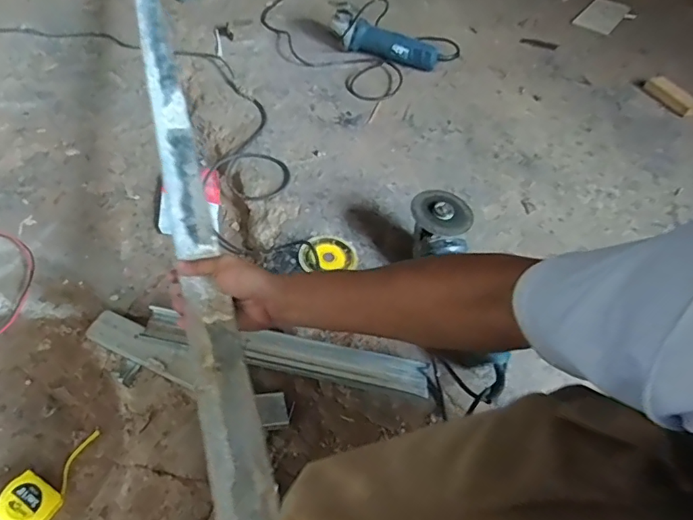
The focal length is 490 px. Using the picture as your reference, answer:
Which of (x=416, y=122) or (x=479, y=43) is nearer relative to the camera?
(x=416, y=122)

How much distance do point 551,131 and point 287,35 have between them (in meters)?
0.654

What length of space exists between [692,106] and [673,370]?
4.245 ft

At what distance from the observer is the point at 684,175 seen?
3.701 ft

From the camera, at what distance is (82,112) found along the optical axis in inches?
38.21

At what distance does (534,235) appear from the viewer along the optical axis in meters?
0.946

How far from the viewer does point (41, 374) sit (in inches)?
25.16

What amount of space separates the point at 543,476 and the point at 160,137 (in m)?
0.639

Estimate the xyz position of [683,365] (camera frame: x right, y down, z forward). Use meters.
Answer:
(0.129, 0.042, 0.218)

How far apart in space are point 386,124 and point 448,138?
133 mm

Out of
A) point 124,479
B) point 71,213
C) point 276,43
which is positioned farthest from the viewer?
point 276,43

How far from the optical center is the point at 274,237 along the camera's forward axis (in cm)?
83.2

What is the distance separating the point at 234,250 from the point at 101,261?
0.226m

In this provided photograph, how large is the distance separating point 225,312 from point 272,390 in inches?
9.81

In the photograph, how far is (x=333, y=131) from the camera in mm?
1042

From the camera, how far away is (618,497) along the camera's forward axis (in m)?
0.252

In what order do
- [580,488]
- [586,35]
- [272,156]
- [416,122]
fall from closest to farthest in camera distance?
[580,488] < [272,156] < [416,122] < [586,35]

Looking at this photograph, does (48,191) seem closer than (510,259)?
No

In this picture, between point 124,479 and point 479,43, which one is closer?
point 124,479

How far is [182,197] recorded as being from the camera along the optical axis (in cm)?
59.7

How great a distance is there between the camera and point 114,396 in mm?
641

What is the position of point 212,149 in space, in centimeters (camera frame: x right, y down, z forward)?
(-28.0, -22.8, 98.5)

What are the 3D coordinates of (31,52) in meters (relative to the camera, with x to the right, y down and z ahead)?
(-0.741, -0.488, 1.058)
